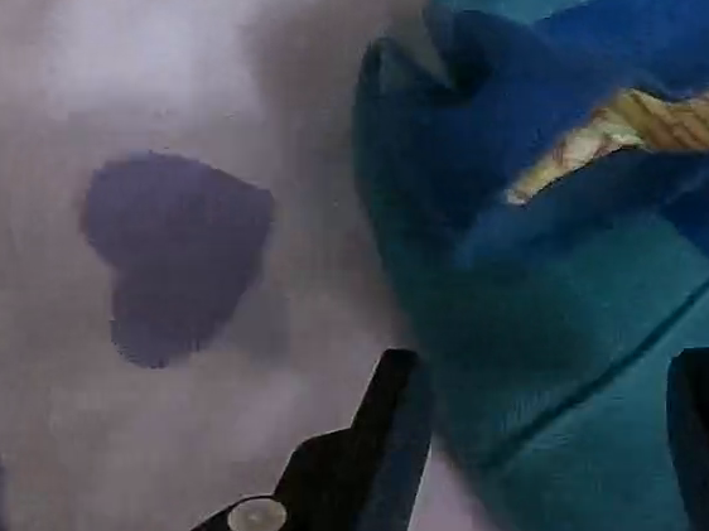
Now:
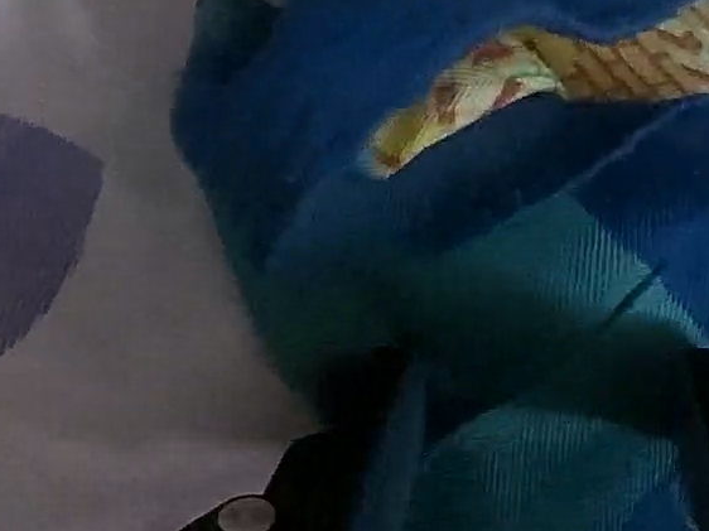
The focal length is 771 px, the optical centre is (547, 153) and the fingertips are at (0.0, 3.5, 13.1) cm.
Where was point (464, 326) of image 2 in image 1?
[576, 323]
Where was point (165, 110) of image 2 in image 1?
[330, 156]
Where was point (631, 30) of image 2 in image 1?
[689, 97]
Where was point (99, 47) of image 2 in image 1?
[266, 104]
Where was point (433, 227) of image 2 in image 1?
[555, 248]
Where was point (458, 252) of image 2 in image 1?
[572, 266]
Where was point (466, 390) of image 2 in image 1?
[569, 370]
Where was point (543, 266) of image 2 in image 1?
[634, 273]
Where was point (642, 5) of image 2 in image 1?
[700, 77]
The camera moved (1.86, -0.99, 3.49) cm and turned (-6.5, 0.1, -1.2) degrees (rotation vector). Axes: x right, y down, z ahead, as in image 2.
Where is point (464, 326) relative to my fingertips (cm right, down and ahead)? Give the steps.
In image 1: (576, 323)
Lens distortion: small
Corrected for the turn = (576, 323) rotated by (6.5, -0.1, 1.2) degrees = (572, 234)
Shift in x = 572 − 464 = 108 px
Pixels from centre = 572 − 547 = 25 px
Depth = (focal length × move right − pixels from centre × move ahead) ÷ shift = (771 × 1.86 − 25 × 3.49) ÷ 108 = (1434.06 − 87.25) ÷ 108 = 1346.81 ÷ 108 = 12.5 cm
Right of the camera = (x − centre x) × depth ÷ focal length = (464 − 547) × 12.5 ÷ 771 = -1.3 cm
Down from the camera = (y − centre y) × depth ÷ focal length = (326 − 153) × 12.5 ÷ 771 = 2.8 cm
From the fingertips = (right, down, depth) − fingertips = (-1.3, 2.8, 12.5) − (0.0, 3.5, 13.1) = (-1.3, -0.7, -0.6) cm
Would the fingertips close on that exact spot? yes
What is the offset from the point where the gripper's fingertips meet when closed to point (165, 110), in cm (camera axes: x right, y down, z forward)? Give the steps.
In image 1: (330, 156)
Lens distortion: too large to triangulate
Estimated depth ≈ 11.9 cm
Right of the camera ≈ -6.5 cm
Down from the camera ≈ -0.7 cm
From the fingertips = (right, down, depth) − fingertips = (-6.5, -0.7, 11.9) − (0.0, 3.5, 13.1) = (-6.5, -4.2, -1.2) cm
Would the fingertips close on that exact spot? no
